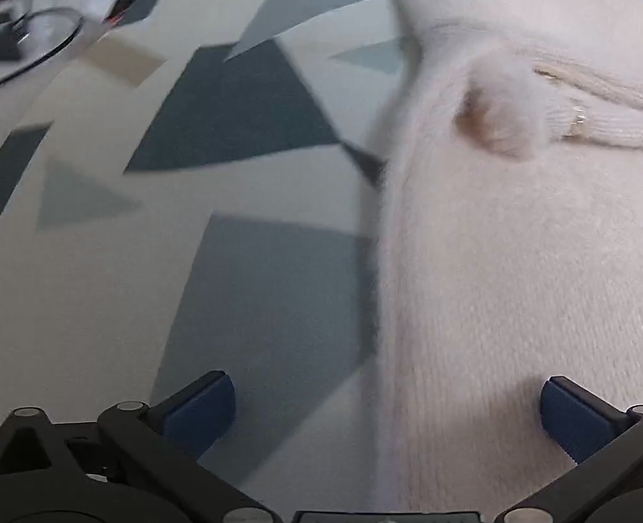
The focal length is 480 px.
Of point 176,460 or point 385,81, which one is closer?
point 176,460

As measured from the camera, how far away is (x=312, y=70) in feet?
0.897

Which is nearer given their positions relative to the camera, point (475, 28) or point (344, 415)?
point (344, 415)

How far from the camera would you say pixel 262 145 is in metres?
0.232

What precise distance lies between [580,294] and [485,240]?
0.044 metres

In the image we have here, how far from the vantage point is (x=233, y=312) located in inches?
6.87

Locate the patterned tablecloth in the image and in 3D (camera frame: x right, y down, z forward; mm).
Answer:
(230, 112), at (-51, -81, 251)

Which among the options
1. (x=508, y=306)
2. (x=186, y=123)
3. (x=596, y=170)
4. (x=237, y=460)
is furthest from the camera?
(x=186, y=123)

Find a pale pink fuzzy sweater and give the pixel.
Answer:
[610, 241]

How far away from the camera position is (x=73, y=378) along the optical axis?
156 millimetres

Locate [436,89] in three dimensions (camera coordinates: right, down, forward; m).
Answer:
(0.053, -0.083, 0.216)

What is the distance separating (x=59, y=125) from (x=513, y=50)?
9.95 inches

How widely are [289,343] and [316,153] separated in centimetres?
10.0

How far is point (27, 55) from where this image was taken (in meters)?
0.330

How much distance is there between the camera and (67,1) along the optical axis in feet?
1.180

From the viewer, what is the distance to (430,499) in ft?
0.421

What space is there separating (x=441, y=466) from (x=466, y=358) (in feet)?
0.127

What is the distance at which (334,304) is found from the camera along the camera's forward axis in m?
0.174

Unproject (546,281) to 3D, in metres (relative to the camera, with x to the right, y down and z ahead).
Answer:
(0.086, 0.007, 0.171)
